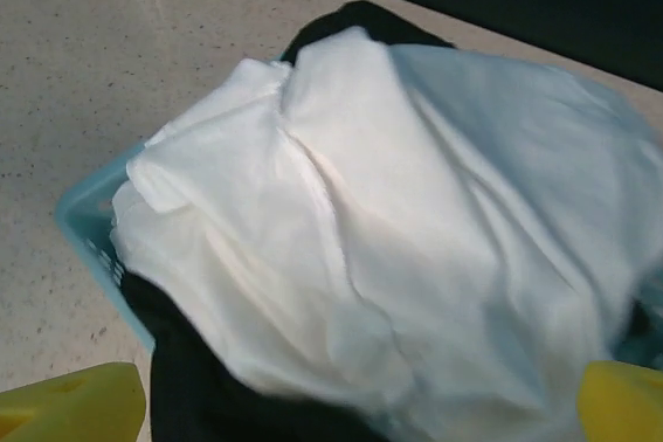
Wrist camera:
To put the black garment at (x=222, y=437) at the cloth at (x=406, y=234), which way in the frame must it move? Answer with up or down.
up

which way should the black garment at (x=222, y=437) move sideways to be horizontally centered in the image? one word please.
right

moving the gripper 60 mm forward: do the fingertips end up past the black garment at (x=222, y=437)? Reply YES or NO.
YES

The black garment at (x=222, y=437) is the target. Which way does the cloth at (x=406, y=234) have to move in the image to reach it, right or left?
left

